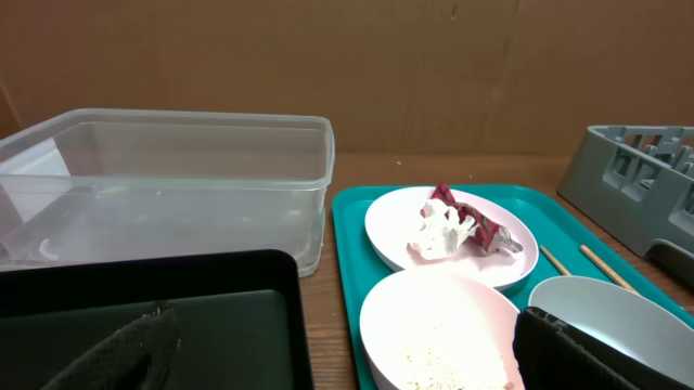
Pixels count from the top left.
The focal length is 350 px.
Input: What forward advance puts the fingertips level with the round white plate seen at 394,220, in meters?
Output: 0.298 m
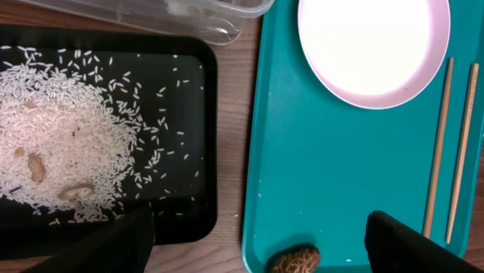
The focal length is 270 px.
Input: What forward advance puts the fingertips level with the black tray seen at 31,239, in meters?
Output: 0.100 m
